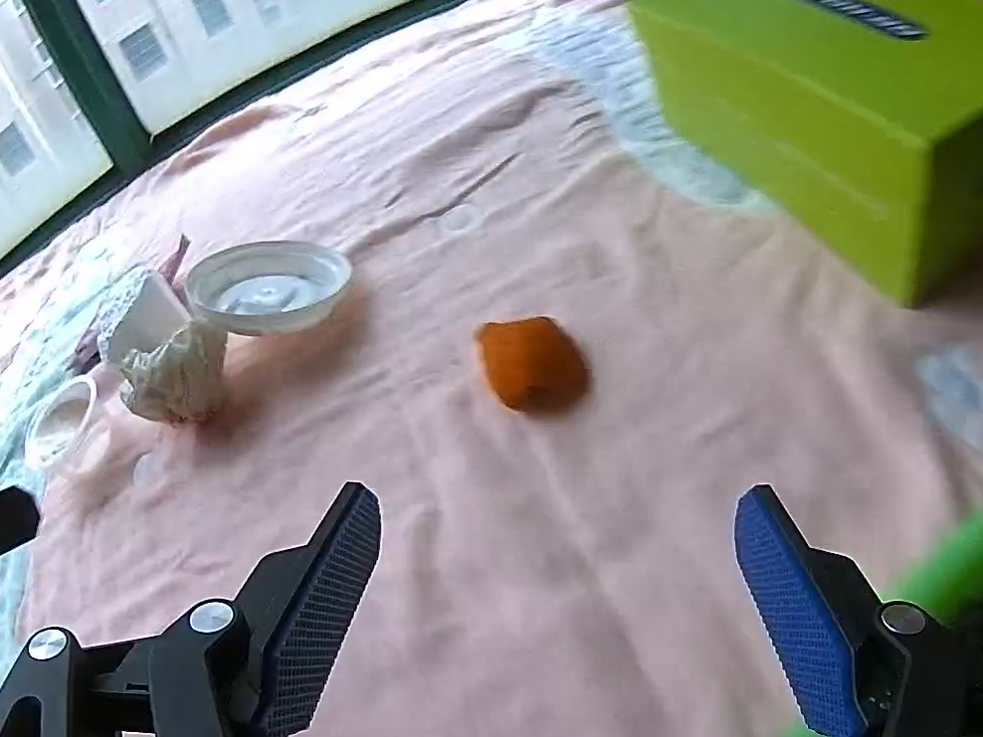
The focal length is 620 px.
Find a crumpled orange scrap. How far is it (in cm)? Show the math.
Position in the image: (530, 364)
Edge pixels: (484, 374), (587, 360)
Apparent size = √((587 − 484)² + (374 − 360)²) = 104 px
Actual size ≈ 4.4 cm
Depth = focal length × actual size ÷ apparent size = 620 × 4.4 ÷ 104 = 26.2 cm
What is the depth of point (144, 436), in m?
0.293
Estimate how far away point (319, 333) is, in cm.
31.3
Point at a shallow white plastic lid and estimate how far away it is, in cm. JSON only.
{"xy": [269, 286], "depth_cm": 32.0}
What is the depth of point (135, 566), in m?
0.236
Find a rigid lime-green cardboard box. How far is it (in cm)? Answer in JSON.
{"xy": [851, 90], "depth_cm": 20.3}
